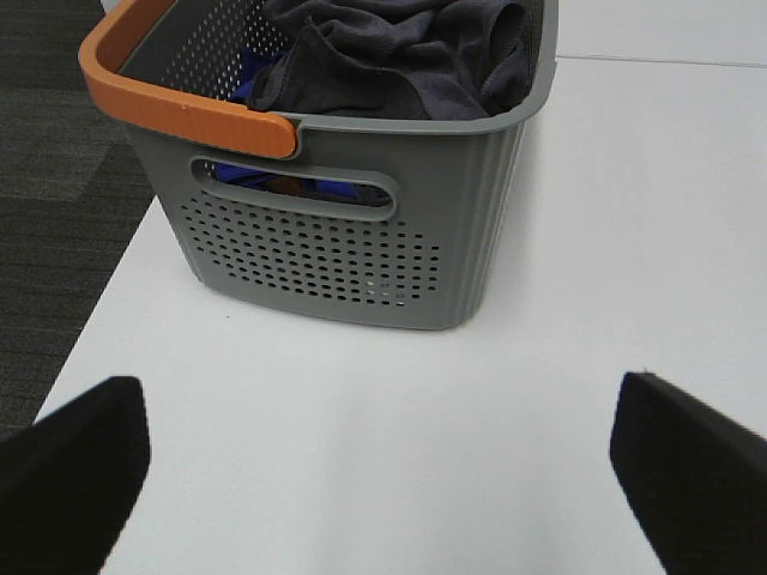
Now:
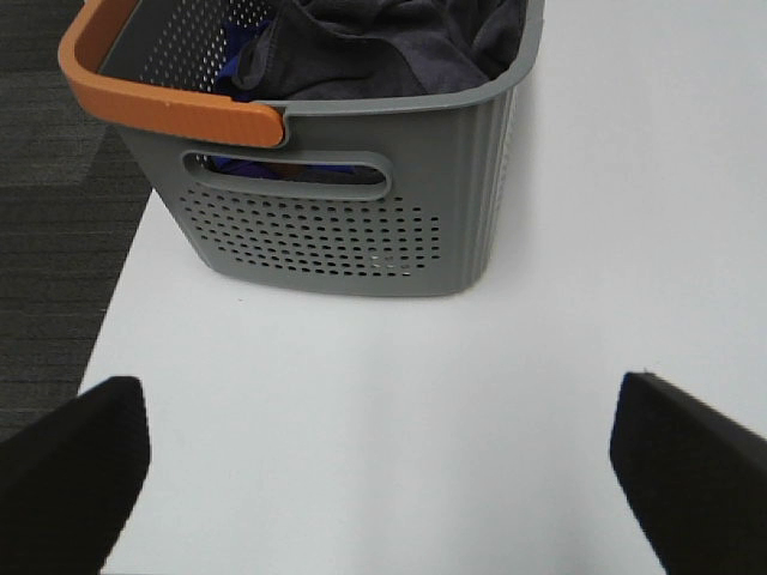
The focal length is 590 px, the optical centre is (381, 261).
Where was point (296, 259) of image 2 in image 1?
[291, 278]
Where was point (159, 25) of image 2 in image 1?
[180, 40]
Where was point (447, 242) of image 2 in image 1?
[445, 274]
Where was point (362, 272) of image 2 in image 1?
[356, 298]
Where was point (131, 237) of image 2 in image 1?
[118, 258]
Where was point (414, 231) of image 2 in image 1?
[413, 259]
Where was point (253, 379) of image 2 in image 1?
[234, 398]
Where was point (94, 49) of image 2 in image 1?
[116, 50]
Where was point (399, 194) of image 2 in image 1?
[403, 219]
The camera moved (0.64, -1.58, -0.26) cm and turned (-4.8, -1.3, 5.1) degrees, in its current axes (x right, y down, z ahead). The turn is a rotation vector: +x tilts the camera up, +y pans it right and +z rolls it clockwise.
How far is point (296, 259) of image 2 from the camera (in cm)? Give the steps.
Match in image 1: (291, 278)
Lens distortion: small
Without the rotation = (291, 278) rotated by (4.8, 1.3, -5.1) degrees = (304, 236)
Disparity in y = 236 − 259 = -23 px
Pixels from centre = 236 − 261 = -25 px
Depth = (focal length × move down − pixels from centre × move ahead) / disparity = (590 × (-1.58) − (-25) × (-0.26)) / (-23) = (-932.2 − 6.5) / (-23) = -938.7 / (-23) = 40.8 cm
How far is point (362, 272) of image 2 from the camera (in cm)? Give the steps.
Match in image 1: (356, 298)
Lens distortion: small
Without the rotation = (356, 298) rotated by (4.8, 1.3, -5.1) degrees = (371, 250)
Disparity in y = 250 − 272 = -22 px
Pixels from centre = 250 − 261 = -11 px
Depth = (focal length × move down − pixels from centre × move ahead) / disparity = (590 × (-1.58) − (-11) × (-0.26)) / (-22) = (-932.2 − 2.86) / (-22) = -935.06 / (-22) = 42.5 cm
